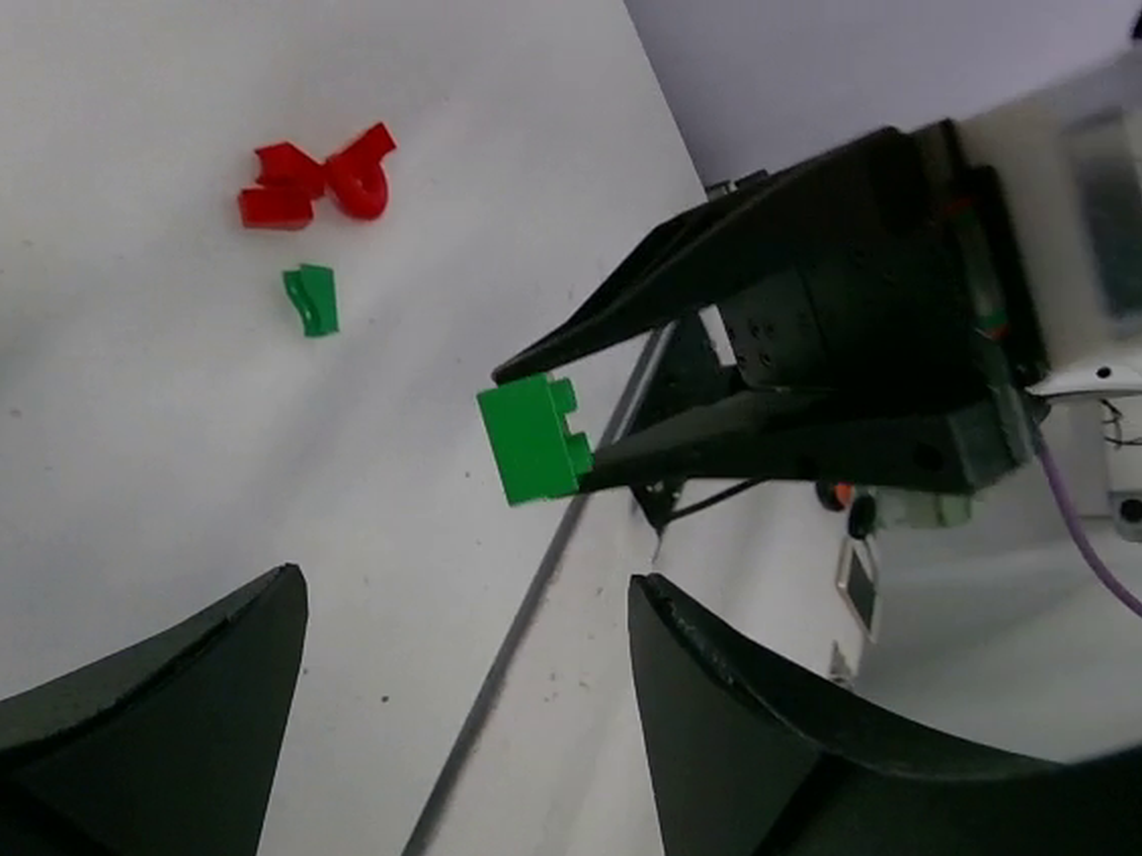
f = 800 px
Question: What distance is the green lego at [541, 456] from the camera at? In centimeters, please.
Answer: In camera coordinates, the green lego at [541, 456] has a depth of 21.0 cm.

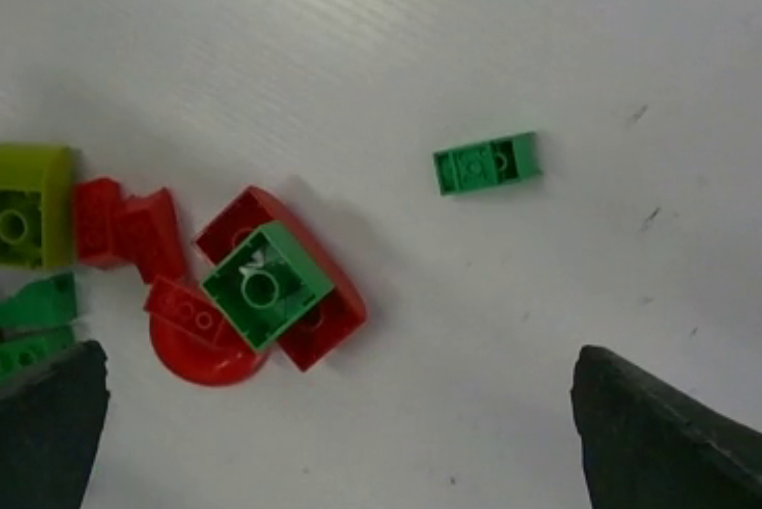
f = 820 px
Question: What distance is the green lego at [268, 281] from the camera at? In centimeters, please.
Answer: In camera coordinates, the green lego at [268, 281] has a depth of 28.6 cm.

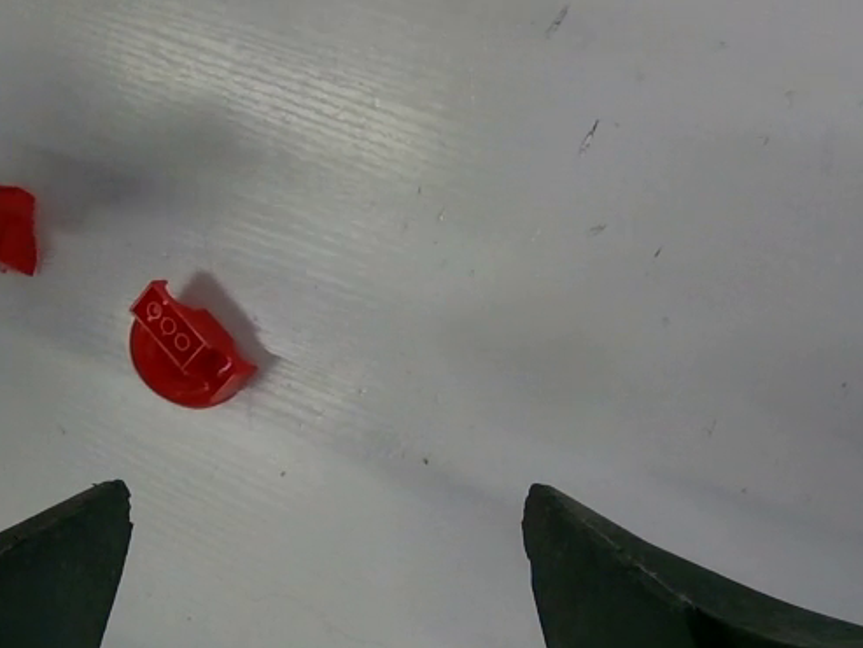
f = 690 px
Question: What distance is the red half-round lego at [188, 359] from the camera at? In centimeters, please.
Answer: In camera coordinates, the red half-round lego at [188, 359] has a depth of 25.8 cm.

